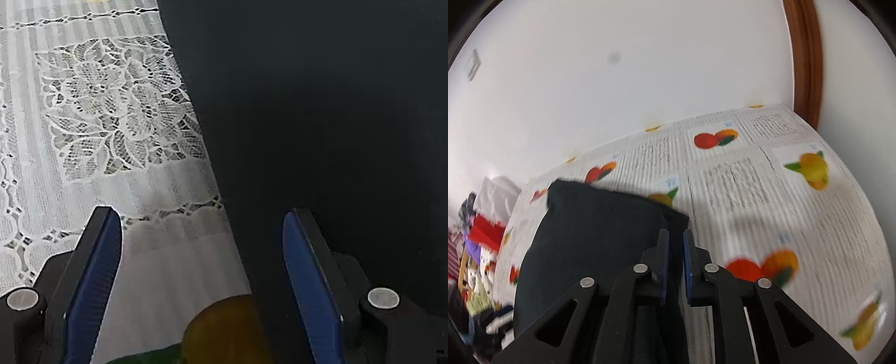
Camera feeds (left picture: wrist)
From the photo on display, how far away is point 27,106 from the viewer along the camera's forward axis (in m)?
0.177

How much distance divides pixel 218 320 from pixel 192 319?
1.0 centimetres

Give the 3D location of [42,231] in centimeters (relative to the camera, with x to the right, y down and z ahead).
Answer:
(-6.9, 2.1, 15.3)

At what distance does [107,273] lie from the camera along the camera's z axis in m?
0.104

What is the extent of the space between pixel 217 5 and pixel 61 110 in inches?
3.31

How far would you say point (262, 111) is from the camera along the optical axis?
0.149m

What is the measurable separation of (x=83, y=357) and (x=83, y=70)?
5.98 inches

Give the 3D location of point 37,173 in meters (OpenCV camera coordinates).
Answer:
(-0.076, -0.002, 0.164)

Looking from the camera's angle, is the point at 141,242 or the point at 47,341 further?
the point at 141,242

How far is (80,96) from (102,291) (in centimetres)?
11.5

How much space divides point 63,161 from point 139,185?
0.033 m

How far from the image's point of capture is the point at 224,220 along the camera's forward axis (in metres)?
0.179

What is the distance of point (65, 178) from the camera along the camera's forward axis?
0.545ft

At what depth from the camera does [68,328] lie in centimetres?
7.4

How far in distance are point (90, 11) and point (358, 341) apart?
0.694 ft

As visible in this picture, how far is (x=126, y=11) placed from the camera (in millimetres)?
223

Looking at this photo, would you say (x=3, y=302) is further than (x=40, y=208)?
No

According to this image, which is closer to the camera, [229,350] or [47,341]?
[47,341]

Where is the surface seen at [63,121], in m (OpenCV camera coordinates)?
(-0.071, -0.025, 0.178)

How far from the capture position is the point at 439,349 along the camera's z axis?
7.3 cm

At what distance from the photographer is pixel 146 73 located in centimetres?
20.4
